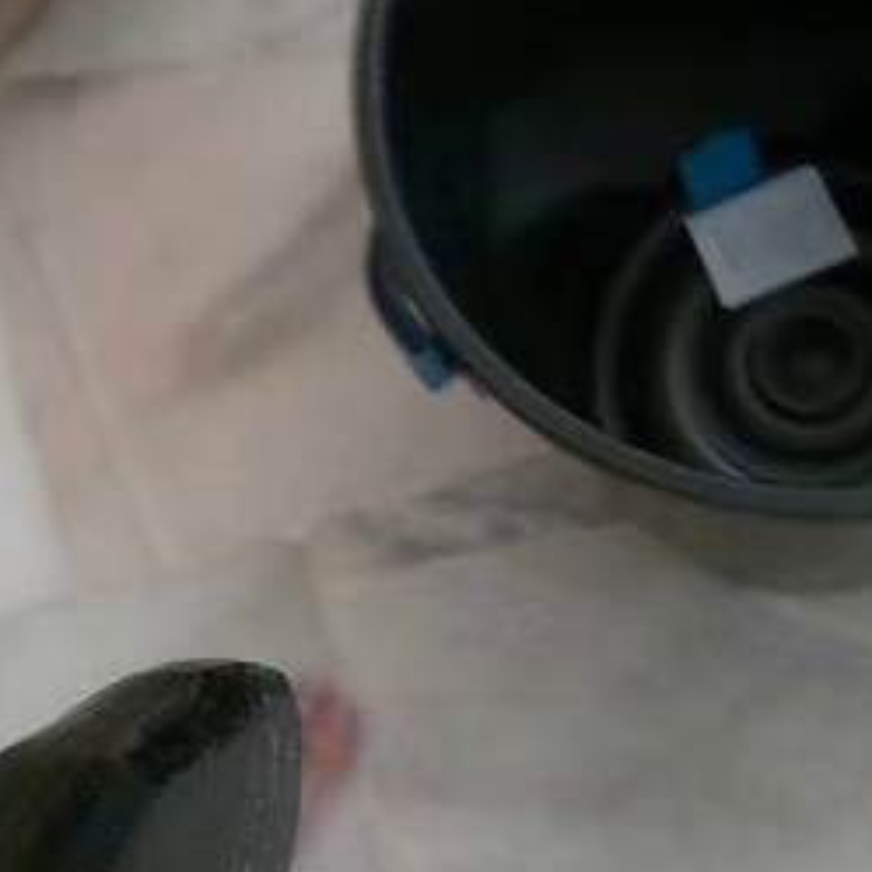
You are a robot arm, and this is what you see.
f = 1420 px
- Can I get the width of the white card located at <772, 236>? No need to be exact. Say it as you would aloud.
- Five centimetres
- What length does the white card located at <772, 236> have? No need to be exact. Say it as you would aloud.
- Seven centimetres
